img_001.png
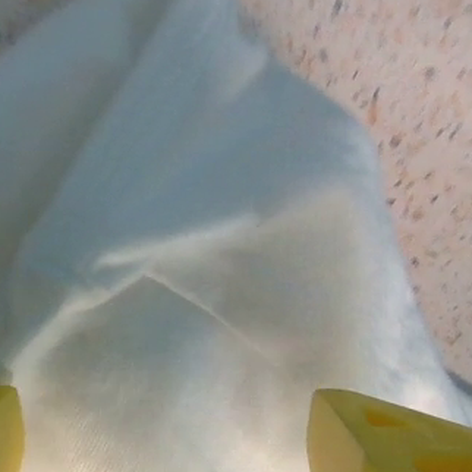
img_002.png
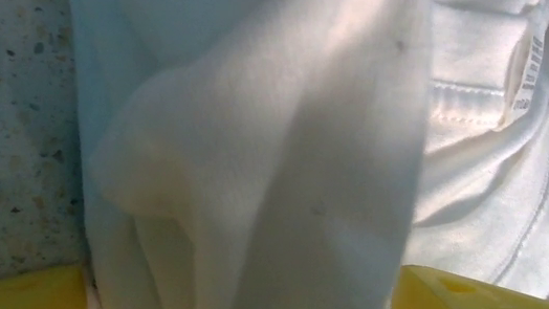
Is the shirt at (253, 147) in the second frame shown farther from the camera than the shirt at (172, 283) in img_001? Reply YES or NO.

NO

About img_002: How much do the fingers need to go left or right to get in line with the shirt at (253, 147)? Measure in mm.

3 to the right

